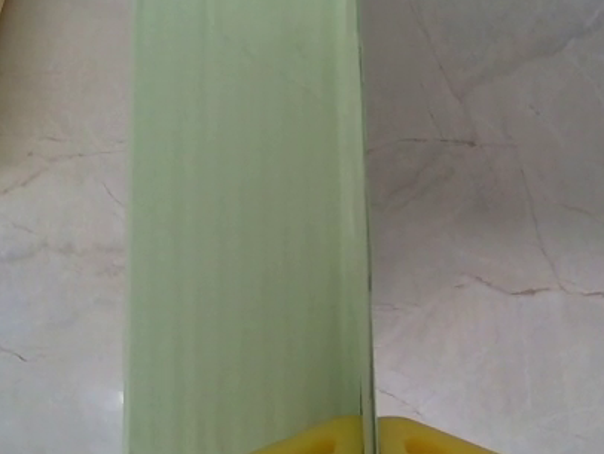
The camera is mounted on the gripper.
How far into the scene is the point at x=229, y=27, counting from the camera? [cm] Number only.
10.3
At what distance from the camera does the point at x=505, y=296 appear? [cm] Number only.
19.2
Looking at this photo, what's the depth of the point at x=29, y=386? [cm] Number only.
24.4
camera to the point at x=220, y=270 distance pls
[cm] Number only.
9.9
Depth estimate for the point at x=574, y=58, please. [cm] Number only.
18.5
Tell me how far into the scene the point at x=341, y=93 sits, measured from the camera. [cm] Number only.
10.0
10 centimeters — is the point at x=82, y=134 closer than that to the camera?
no
